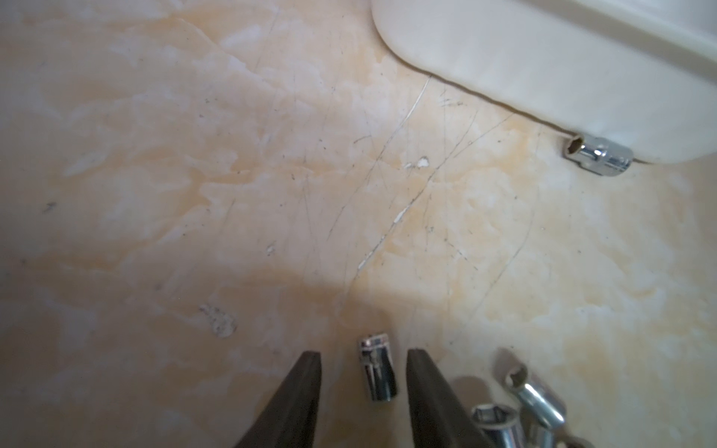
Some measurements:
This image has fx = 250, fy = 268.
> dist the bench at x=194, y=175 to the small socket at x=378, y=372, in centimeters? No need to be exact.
They're about 12 centimeters apart.
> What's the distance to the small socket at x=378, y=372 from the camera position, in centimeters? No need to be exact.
Maybe 10 centimeters.
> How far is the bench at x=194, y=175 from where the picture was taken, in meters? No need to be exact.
Maybe 0.12 meters.
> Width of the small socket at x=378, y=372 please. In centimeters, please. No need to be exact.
I'd estimate 1 centimeter.
